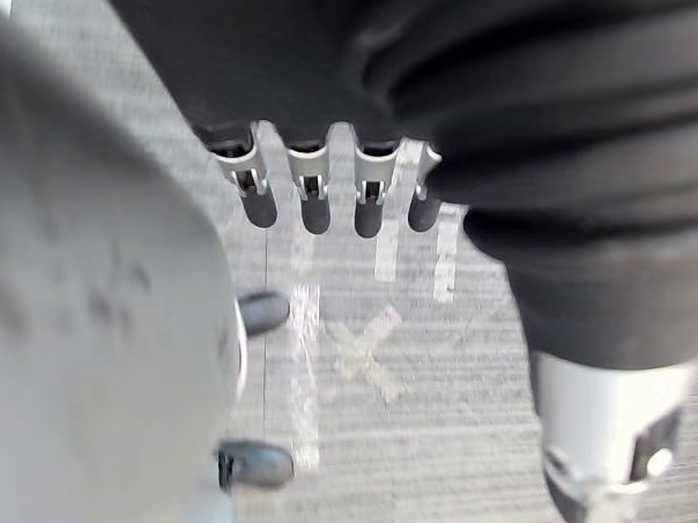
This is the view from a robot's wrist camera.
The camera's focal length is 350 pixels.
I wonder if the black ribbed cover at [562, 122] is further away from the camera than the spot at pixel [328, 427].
No.

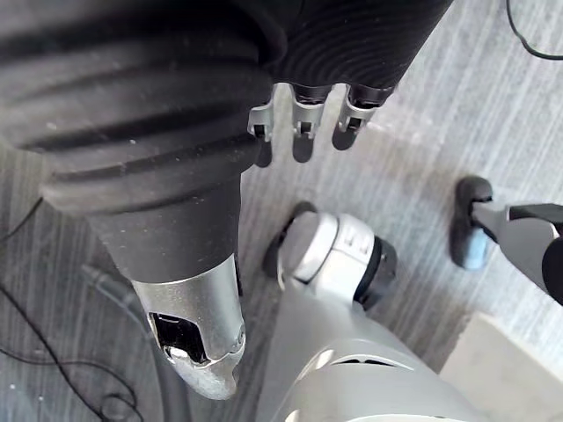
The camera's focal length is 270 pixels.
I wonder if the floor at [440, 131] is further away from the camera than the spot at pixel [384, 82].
Yes.

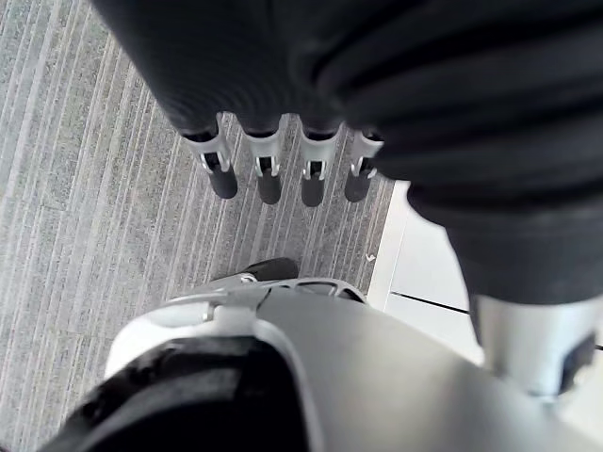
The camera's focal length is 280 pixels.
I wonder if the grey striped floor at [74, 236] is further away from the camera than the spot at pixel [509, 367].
Yes.

